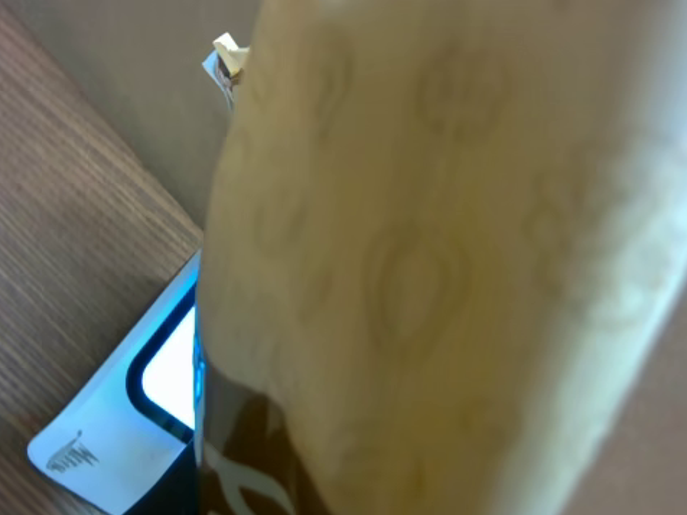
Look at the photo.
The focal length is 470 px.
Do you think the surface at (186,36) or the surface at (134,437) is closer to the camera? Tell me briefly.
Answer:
The surface at (134,437), by the look of it.
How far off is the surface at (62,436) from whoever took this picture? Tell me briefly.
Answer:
Roughly 17.6 cm.
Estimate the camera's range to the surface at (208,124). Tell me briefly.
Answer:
I'd say 28.9 cm.
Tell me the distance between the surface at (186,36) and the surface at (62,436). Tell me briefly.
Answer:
I'd say 21.8 cm.
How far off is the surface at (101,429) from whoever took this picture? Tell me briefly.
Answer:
Around 17.2 cm.
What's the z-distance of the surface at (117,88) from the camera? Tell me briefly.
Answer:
Roughly 30.3 cm.
